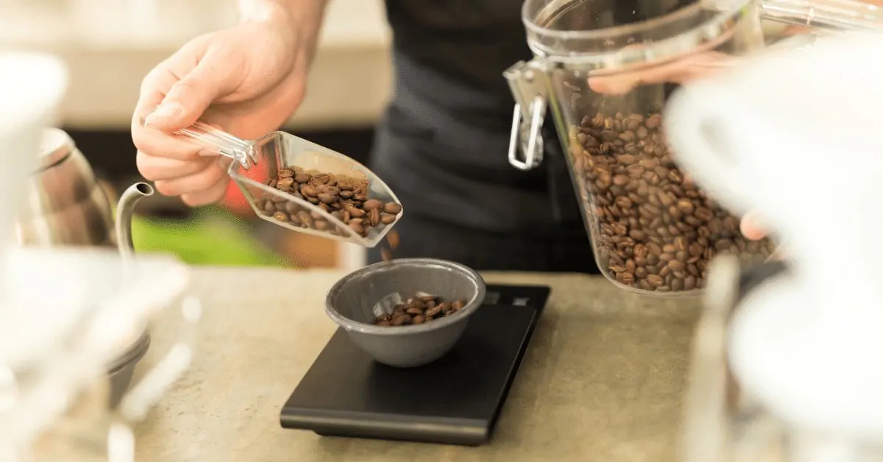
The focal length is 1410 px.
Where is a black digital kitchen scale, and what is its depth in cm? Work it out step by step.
Pixel: (421, 388)
Edges: (283, 426), (533, 333)
Apparent span = √((533 - 283)² + (426 - 333)²) = 267 px
Real span ≈ 15.1 cm
Distance from the camera = focal length · real span / apparent span = 1410 · 15.1 / 267 = 79.7 cm
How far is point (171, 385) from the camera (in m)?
0.861
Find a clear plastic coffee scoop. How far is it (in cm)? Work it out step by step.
Pixel: (305, 185)
Edges: (142, 121), (394, 224)
Apparent span = √((394 - 142)² + (224 - 121)²) = 272 px
Real span ≈ 16.4 cm
Distance from the camera = focal length · real span / apparent span = 1410 · 16.4 / 272 = 85.0 cm
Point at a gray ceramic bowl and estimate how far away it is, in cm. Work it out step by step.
Pixel: (405, 282)
Edges: (330, 316), (484, 299)
Apparent span = √((484 - 330)² + (316 - 299)²) = 155 px
Real span ≈ 9.3 cm
Distance from the camera = focal length · real span / apparent span = 1410 · 9.3 / 155 = 84.6 cm
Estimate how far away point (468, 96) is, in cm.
105.6
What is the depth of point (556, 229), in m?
1.064
